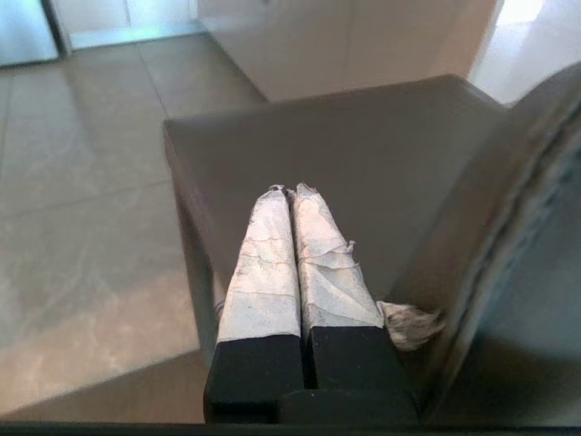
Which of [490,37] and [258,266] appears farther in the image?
[490,37]

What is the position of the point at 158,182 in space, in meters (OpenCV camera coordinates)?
(-0.441, -0.118, 1.277)

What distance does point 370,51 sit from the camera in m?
0.885

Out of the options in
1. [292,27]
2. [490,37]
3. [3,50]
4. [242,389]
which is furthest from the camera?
[3,50]

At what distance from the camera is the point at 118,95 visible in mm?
1682

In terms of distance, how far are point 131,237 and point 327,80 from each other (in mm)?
701

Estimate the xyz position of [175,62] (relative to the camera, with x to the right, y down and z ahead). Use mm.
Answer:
(-590, -796, 1969)

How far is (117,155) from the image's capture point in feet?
4.479

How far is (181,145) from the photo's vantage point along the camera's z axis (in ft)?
1.412

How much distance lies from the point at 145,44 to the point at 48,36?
0.490m

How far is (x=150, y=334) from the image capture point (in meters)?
0.879

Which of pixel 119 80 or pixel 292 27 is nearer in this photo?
pixel 292 27

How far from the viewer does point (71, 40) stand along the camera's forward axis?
6.373ft

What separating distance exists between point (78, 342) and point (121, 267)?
225mm

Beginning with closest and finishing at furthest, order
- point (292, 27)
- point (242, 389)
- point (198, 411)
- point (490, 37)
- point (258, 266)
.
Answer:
1. point (242, 389)
2. point (258, 266)
3. point (490, 37)
4. point (198, 411)
5. point (292, 27)

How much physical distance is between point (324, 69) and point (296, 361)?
1.096m

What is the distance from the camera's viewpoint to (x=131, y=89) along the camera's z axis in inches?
68.35

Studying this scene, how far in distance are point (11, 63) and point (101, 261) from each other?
1.454 metres

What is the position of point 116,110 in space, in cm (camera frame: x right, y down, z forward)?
(-73.5, -45.4, 159.5)

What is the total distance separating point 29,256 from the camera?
1006 millimetres

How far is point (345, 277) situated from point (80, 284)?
103.4 centimetres

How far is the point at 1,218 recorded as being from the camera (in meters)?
1.095

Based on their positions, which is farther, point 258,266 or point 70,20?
point 70,20
